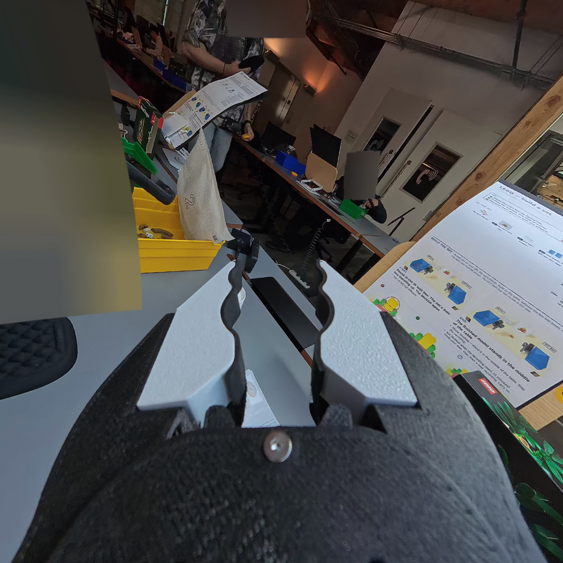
<question>Range to pixel <116, 42>?</question>
<answer>3.93 m.</answer>
<question>Of pixel <504, 352> and pixel <210, 354>, which one is farther from the camera?</question>
<answer>Pixel <504, 352>.</answer>
<question>how far pixel <344, 233> from pixel <116, 42></question>
<answer>5.25 m.</answer>
<question>What distance separates pixel <371, 247> from the camera?</question>
<answer>1.68 m.</answer>
